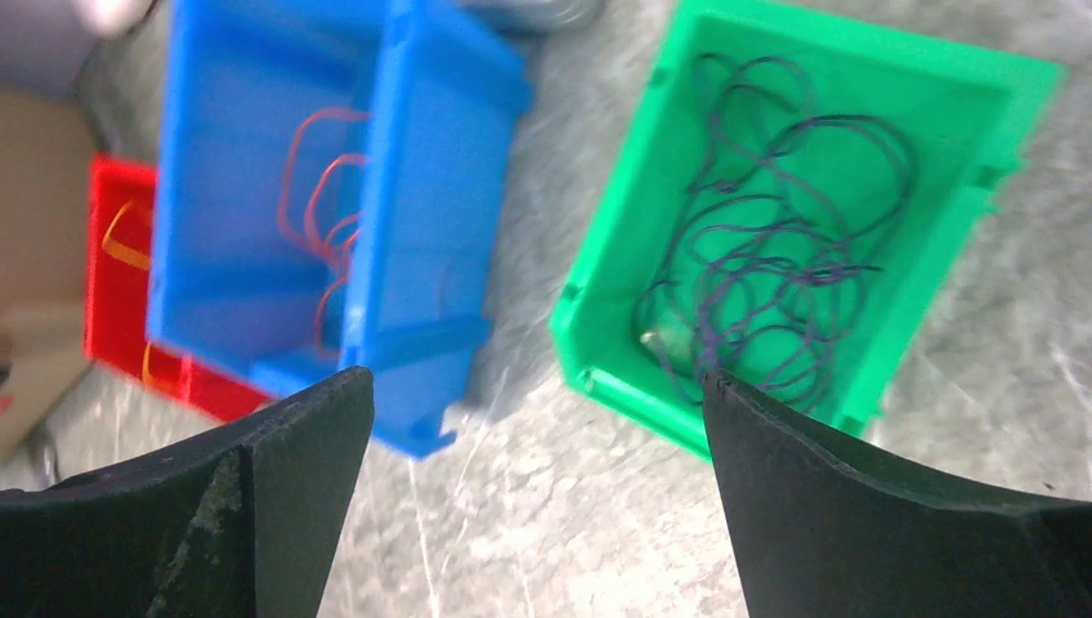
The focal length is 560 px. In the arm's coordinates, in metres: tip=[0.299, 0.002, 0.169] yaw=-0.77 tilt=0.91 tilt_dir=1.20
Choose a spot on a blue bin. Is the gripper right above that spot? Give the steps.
Blue bin: at (274, 58)
Where the gripper would land: (683, 328)
Offset right in the picture ≈ -0.218 m
Offset up in the picture ≈ 0.151 m
Picture right, in the arm's axes = (cos(yaw), sin(yaw)) = (cos(-0.77), sin(-0.77)) = (0.718, -0.696)
Picture up, in the arm's axes = (-sin(yaw), cos(yaw)) = (0.696, 0.718)
Move = offset right × picture right + offset up × picture up = -0.218 × (0.718, -0.696) + 0.151 × (0.696, 0.718) = (-0.051, 0.260) m
Goal = tip + move = (0.299, 0.002) + (-0.051, 0.260) = (0.248, 0.262) m
Distance to move = √((-0.051)² + 0.260²) = 0.265 m
Lined up (within 0.02 m)? 0.265 ≥ 0.02, so no
